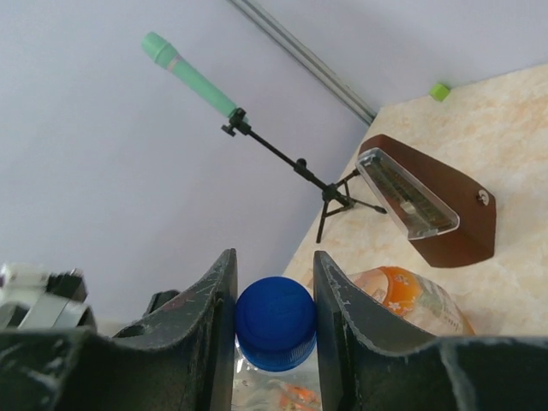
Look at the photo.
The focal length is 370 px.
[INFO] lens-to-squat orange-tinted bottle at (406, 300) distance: 13.9 inches
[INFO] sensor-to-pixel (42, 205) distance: 29.1 inches
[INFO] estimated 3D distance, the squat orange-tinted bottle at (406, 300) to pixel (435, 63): 21.0 inches
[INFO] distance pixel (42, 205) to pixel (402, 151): 26.8 inches
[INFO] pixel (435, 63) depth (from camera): 27.5 inches
